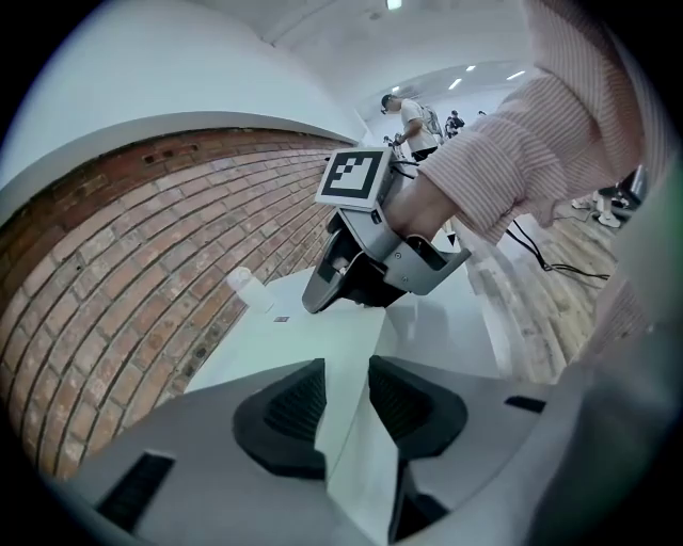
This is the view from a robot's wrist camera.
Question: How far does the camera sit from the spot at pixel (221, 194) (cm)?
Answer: About 48.1 centimetres

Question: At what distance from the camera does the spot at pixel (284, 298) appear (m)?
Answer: About 0.413 metres

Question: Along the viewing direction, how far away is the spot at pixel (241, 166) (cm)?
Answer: About 57.1 centimetres

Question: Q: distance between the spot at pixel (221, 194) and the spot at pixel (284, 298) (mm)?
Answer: About 478 millimetres

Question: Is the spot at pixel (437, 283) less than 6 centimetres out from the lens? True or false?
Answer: False

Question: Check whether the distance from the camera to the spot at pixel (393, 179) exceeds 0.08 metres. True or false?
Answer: True

